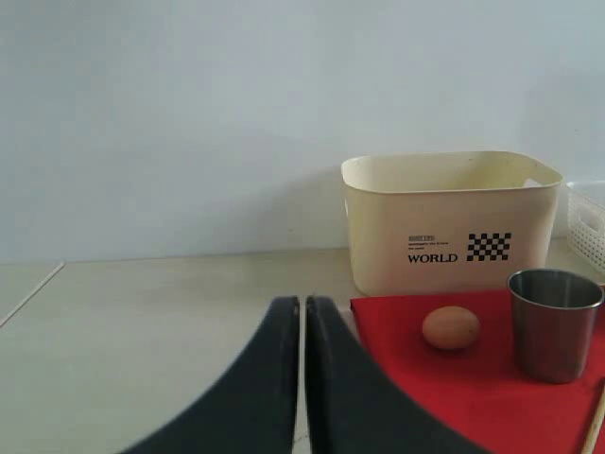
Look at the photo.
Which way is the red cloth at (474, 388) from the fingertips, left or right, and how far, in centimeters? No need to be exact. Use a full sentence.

The lateral offset of the red cloth at (474, 388) from the gripper fingertips is 15 cm right.

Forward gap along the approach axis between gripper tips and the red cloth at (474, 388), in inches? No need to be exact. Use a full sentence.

Depth-wise, along the approach, the red cloth at (474, 388) lies in front of the fingers by 9 in.

